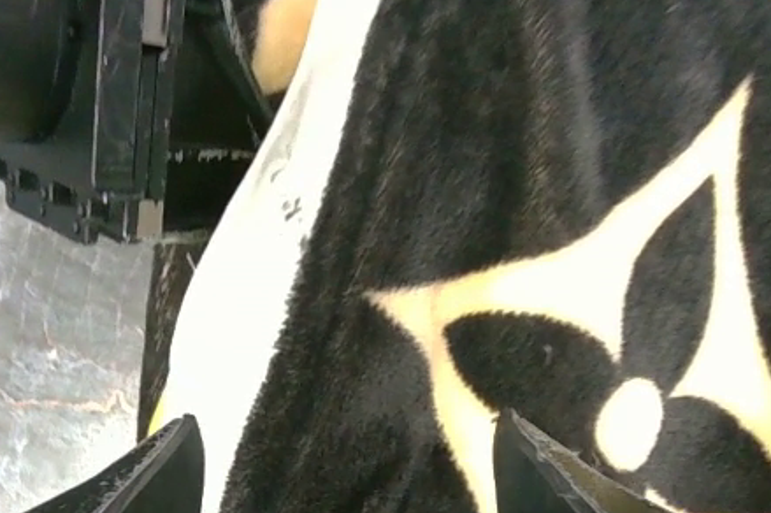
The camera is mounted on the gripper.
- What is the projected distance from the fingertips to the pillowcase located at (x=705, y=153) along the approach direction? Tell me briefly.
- About 104mm.
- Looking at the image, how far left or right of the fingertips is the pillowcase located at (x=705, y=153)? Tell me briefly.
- Best guess: 104mm to the right.
